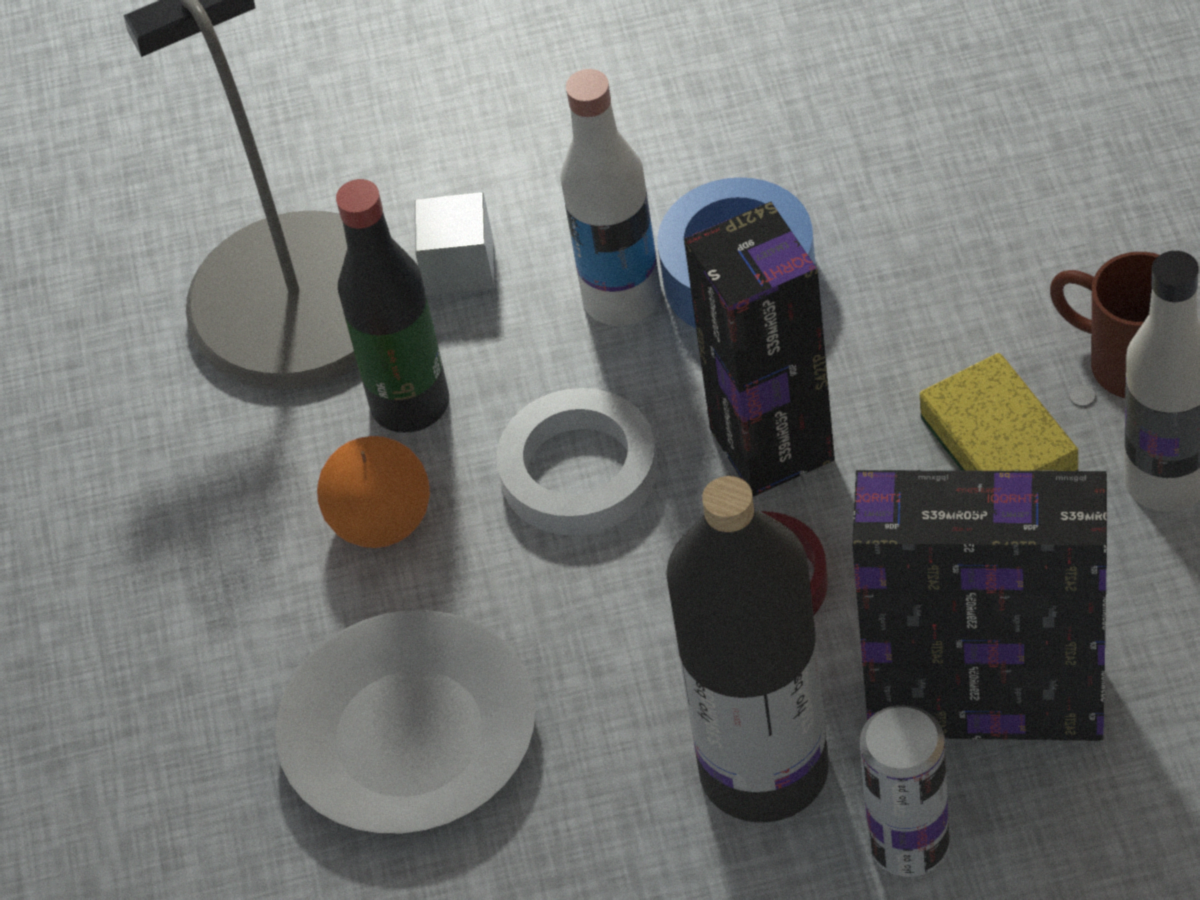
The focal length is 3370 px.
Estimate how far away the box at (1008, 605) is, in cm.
212.0
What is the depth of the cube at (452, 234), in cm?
252.8
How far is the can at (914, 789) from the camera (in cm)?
213.7
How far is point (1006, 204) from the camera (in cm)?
254.2
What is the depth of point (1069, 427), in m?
2.41
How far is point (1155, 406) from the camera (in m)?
2.27
